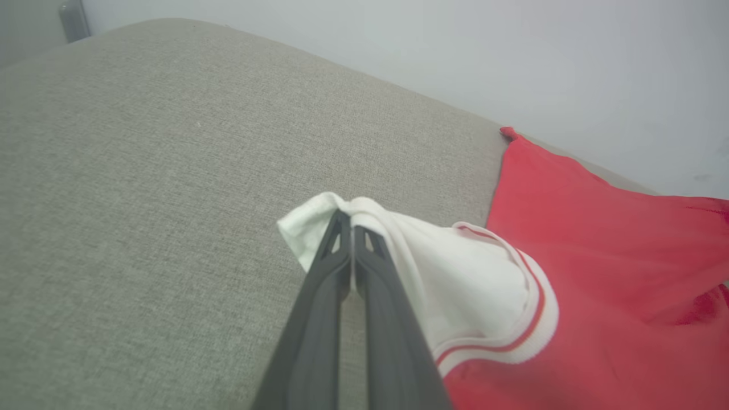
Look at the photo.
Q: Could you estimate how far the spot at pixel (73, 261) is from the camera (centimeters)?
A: About 13.4 centimeters.
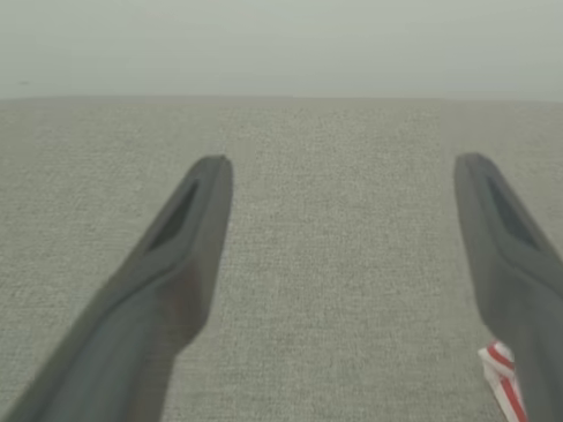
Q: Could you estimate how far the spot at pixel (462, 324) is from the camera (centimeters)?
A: About 27.8 centimeters.
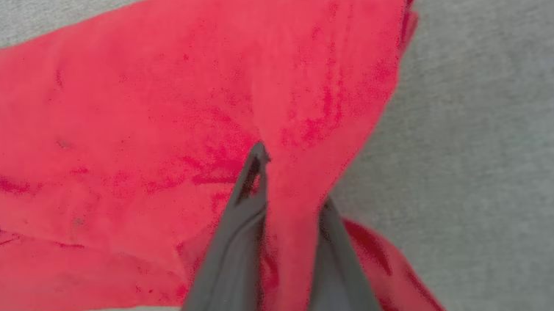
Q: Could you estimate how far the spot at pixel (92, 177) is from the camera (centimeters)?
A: About 17.4 centimeters.
